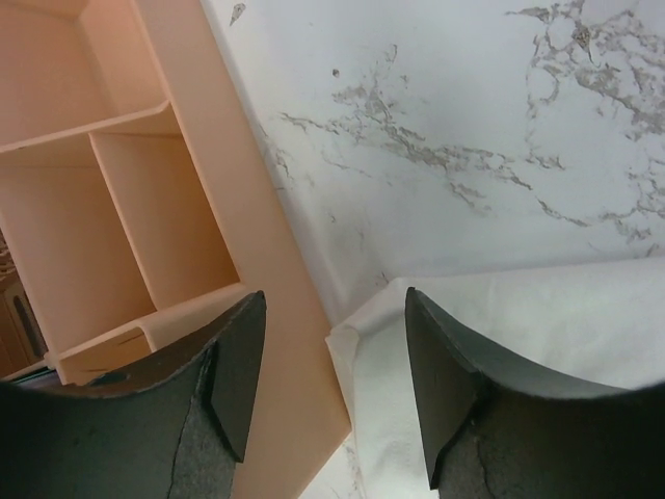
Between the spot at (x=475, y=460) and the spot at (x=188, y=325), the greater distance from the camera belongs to the spot at (x=188, y=325).
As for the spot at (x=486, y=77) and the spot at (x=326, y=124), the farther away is the spot at (x=326, y=124).
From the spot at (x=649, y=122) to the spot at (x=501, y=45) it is 5.3 cm.
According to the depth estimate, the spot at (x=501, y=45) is 14.0 cm from the camera.
